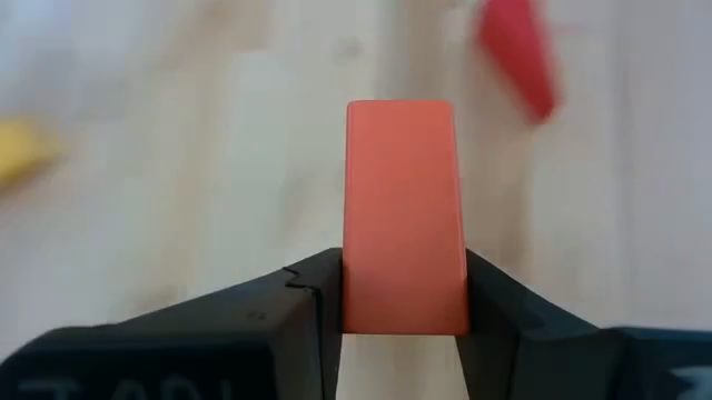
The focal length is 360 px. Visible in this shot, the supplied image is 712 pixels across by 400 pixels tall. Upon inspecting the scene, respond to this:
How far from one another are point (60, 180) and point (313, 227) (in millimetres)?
171

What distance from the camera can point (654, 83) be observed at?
19.0 centimetres

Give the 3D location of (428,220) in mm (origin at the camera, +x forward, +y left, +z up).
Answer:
(92, -18, -4)

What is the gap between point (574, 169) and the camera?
0.612ft

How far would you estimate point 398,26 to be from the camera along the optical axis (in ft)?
0.718

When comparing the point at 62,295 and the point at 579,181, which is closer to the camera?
the point at 579,181

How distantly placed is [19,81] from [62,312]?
16.8 cm

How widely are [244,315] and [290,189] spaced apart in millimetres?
157

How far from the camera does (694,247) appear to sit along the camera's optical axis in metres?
0.171

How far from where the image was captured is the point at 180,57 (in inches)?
9.32

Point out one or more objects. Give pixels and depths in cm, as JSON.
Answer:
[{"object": "small orange rectangular block", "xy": [401, 211], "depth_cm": 9.3}]

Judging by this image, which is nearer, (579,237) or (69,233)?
(579,237)

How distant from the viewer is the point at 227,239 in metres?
0.205

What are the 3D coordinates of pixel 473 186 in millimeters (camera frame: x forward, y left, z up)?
(192, -61, 9)

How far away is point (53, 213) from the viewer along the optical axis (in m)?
0.224

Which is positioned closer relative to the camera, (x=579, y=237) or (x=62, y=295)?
(x=579, y=237)

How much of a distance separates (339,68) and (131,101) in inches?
5.48

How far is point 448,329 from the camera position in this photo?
0.276 feet
